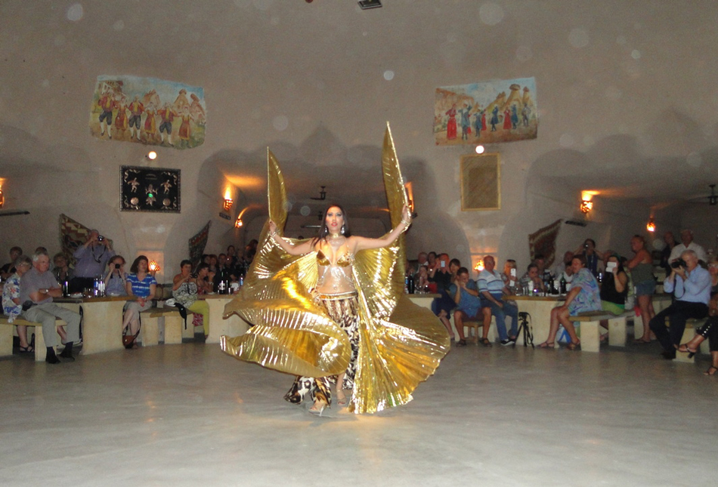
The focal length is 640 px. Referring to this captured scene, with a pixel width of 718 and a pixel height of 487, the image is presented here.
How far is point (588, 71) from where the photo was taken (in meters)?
10.6

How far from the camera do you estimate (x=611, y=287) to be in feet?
28.9

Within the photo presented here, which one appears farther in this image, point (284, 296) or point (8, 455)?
point (284, 296)

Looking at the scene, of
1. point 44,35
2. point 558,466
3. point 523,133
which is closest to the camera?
point 558,466

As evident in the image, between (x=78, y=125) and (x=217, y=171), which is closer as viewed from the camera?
(x=78, y=125)

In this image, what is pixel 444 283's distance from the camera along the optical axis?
394 inches

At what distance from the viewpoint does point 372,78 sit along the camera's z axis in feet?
38.6

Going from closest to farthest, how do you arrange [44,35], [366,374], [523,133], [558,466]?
[558,466], [366,374], [44,35], [523,133]

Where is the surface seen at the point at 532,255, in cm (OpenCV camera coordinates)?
(335, 23, 1237)

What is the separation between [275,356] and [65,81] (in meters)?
7.73

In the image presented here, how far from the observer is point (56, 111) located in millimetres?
10078

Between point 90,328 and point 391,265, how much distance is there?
4.87 meters

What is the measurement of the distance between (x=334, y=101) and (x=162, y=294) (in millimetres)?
4681

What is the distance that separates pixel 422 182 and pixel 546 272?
329cm

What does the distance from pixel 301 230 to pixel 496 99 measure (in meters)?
9.98

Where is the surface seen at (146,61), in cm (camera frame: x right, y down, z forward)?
(-358, -307, 1077)

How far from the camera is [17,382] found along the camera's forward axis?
613 cm

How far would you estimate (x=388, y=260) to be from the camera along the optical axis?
5281 millimetres

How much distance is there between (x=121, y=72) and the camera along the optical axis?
35.1ft

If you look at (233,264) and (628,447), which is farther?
(233,264)

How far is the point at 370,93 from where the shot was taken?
11.9 metres

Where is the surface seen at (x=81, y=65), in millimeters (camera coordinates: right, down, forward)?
(-4458, -2863, 10266)

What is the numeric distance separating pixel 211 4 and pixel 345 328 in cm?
704
